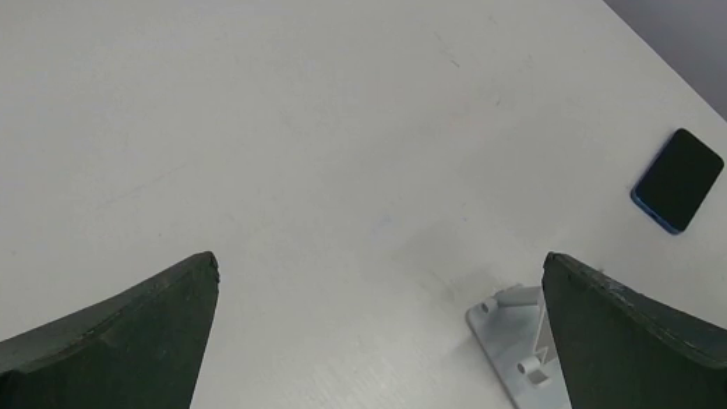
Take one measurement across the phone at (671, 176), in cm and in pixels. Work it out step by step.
Actual size ≈ 7.2 cm
Opposite edges: (651, 162), (702, 199)
Apparent size = √((702 − 651)² + (199 − 162)²) = 63 px
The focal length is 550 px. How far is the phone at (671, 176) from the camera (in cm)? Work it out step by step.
Distance from the camera = focal length × actual size ÷ apparent size = 550 × 7.2 ÷ 63 = 62.9 cm
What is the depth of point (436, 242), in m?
0.52
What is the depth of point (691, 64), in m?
0.77
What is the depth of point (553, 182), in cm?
59.0
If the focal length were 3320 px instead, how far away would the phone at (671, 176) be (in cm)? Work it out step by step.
Distance from the camera = focal length × actual size ÷ apparent size = 3320 × 7.2 ÷ 63 = 379.4 cm
